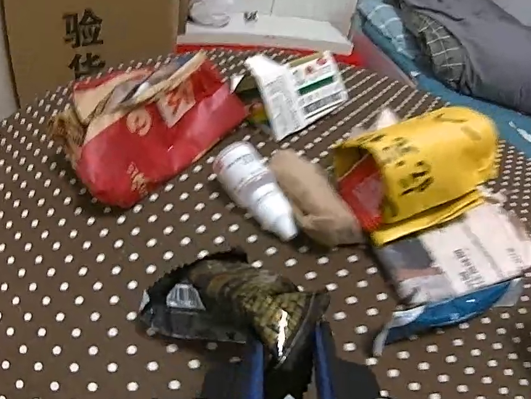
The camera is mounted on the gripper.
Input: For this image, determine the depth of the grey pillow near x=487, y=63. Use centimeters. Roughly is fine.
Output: ~107 cm
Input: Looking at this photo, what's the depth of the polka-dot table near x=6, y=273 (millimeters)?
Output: ~153 mm
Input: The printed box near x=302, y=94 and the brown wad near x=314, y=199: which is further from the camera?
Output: the printed box
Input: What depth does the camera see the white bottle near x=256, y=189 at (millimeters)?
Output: ~193 mm
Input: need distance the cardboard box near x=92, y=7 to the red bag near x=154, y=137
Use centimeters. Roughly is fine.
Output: ~79 cm
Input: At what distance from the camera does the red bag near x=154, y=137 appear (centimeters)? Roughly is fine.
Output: ~21 cm
